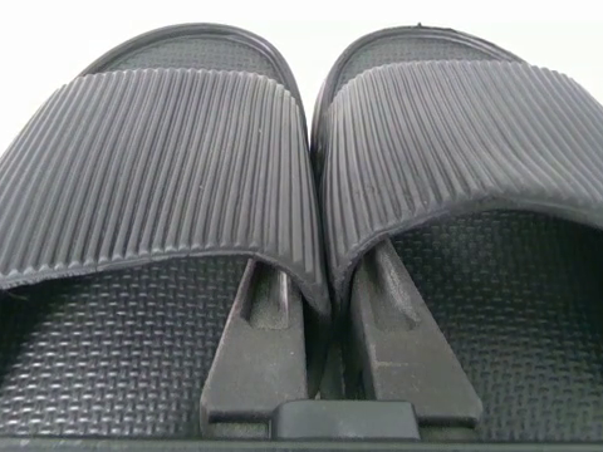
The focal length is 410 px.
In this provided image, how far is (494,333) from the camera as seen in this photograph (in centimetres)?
11.1

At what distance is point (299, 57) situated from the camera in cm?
25.4

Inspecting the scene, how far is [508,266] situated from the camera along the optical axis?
0.399ft

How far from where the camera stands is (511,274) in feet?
0.396

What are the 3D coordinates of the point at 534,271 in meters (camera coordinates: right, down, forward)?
(0.067, 0.013, 0.120)

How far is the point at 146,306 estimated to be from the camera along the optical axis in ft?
0.326

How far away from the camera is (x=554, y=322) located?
113 millimetres

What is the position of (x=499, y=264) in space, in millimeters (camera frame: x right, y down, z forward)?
(58, 11, 122)

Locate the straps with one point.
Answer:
(190,163)

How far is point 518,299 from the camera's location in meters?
0.117

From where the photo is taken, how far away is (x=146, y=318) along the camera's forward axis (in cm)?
9.9
